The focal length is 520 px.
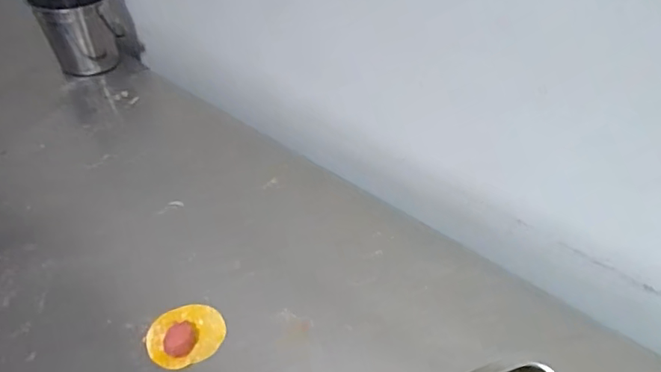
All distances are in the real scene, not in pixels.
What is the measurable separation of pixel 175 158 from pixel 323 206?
279 millimetres

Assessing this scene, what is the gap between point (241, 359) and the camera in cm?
60.5

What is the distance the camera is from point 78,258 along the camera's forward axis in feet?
2.445

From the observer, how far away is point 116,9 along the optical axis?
1.005 metres

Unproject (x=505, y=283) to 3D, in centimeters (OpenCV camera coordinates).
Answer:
(22.8, 12.7, 64.8)

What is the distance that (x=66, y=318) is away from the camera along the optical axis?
656 mm

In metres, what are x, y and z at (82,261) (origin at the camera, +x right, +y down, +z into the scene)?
(-0.326, 0.101, 0.737)

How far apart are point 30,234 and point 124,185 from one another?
142mm

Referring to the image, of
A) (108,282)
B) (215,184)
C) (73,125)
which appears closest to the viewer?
(108,282)

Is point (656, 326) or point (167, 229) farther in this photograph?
point (167, 229)

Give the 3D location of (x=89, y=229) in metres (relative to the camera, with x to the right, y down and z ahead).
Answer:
(-0.338, 0.063, 0.784)

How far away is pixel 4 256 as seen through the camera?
2.391 feet

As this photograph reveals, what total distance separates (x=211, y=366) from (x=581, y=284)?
1.546 feet

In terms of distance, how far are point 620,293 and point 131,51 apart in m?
0.981

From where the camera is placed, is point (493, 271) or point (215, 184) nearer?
point (493, 271)

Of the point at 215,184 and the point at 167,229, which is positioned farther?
the point at 215,184

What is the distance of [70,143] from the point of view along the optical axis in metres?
0.931

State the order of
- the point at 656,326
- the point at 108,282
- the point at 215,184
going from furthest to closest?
the point at 215,184
the point at 108,282
the point at 656,326

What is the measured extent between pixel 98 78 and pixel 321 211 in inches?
20.66

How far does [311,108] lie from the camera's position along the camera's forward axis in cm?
147.8

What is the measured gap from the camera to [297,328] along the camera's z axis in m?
0.631

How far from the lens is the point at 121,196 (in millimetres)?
833

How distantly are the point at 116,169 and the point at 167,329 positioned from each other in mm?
362
